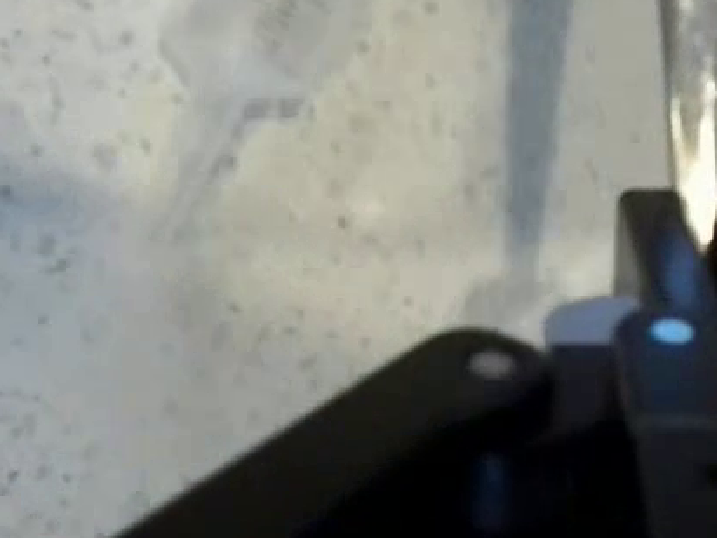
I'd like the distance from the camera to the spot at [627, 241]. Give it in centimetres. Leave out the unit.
15.4

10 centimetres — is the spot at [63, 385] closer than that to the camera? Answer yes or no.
No

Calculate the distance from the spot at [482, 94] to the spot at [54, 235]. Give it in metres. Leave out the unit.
0.088

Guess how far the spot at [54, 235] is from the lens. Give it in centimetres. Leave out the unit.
23.9

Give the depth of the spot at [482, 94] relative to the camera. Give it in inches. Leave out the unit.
10.2

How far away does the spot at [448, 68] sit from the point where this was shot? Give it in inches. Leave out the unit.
10.1

